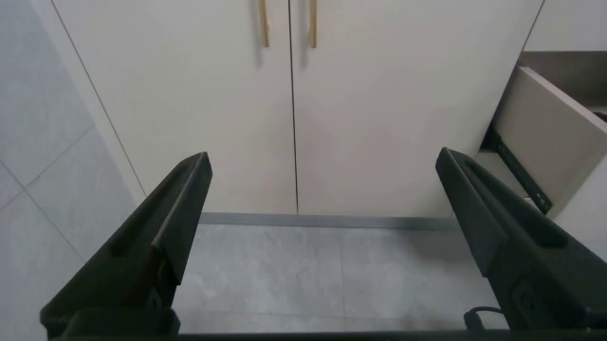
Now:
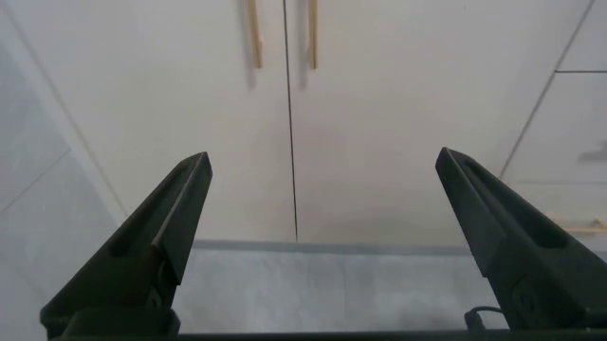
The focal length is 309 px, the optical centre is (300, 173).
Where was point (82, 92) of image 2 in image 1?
[109, 70]
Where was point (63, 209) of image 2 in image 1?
[88, 177]
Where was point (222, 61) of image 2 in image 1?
[234, 41]
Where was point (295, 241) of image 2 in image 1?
[296, 213]
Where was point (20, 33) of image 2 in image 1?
[60, 17]
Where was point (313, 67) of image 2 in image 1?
[313, 47]
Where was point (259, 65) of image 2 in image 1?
[266, 45]
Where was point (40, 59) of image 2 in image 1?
[75, 40]
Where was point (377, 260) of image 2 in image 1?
[371, 234]
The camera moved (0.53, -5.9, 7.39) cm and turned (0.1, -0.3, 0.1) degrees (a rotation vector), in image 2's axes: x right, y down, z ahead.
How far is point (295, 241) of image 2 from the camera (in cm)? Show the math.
Match in image 1: (296, 213)
Lens distortion: small
Without the rotation = (296, 213) rotated by (-0.1, 0.3, -0.1) degrees = (298, 214)
Parallax in y = 214 − 241 = -27 px
Pixels from centre = 214 − 173 = 41 px
Depth = (focal length × move down − pixels from centre × move ahead) / parallax = (309 × (-5.9) − 41 × 7.39) / (-27) = (-1823.1 − 302.99) / (-27) = -2126.09 / (-27) = 78.7 cm
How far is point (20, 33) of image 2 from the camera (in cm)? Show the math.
Match in image 1: (60, 17)
Lens distortion: small
Without the rotation = (60, 17) rotated by (-0.1, 0.3, -0.1) degrees = (63, 19)
Parallax in x = 63 − 20 = 43 px
Pixels from centre = 63 − 300 = -237 px
Depth = (focal length × move right − pixels from centre × move ahead) / parallax = (309 × 0.53 − (-237) × 7.39) / 43 = (163.77 − (-1751.43)) / 43 = 1915.2 / 43 = 44.5 cm
